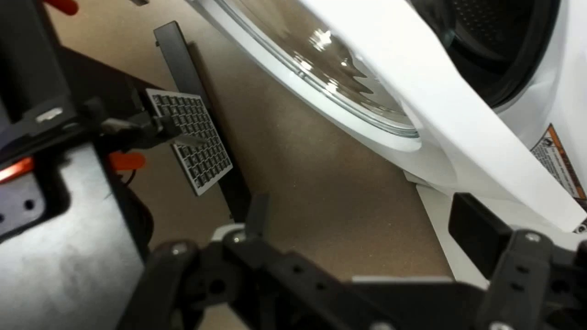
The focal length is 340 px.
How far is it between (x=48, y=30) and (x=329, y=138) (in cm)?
77.5

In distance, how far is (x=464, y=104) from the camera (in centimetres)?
21.8

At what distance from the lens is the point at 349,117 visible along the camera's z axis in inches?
21.82

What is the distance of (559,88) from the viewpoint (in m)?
0.236

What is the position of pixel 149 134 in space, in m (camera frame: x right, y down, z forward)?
(-0.130, -0.028, 0.298)

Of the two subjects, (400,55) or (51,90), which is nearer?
(400,55)

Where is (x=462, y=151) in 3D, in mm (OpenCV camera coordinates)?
(113, -11, 230)

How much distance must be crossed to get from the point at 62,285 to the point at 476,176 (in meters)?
0.328

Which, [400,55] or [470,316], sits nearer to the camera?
[470,316]

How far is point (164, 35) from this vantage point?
938 millimetres

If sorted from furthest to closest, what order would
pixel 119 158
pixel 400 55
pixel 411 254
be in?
pixel 411 254
pixel 119 158
pixel 400 55

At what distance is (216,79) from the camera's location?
38.87 inches

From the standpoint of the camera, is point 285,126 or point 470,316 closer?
point 470,316

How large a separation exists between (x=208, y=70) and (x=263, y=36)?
0.446 m

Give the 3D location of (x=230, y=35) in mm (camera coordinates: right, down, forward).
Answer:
(-118, -233, 600)

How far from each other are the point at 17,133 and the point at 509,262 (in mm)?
269

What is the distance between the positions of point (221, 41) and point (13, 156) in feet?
2.728

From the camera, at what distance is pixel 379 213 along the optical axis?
968mm

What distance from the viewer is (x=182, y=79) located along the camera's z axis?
0.937 m

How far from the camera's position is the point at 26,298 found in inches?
10.16

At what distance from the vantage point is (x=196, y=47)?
0.987 meters

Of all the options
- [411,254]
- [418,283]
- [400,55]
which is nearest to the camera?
[418,283]

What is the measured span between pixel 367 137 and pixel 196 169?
30.6cm
